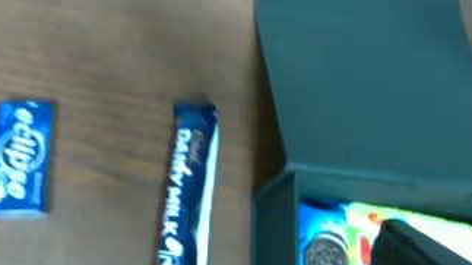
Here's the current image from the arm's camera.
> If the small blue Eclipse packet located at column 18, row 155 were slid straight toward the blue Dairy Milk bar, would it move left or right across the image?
right
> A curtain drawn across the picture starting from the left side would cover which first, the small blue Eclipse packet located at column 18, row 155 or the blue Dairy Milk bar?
the small blue Eclipse packet
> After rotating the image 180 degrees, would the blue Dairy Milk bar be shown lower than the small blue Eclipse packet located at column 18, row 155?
no
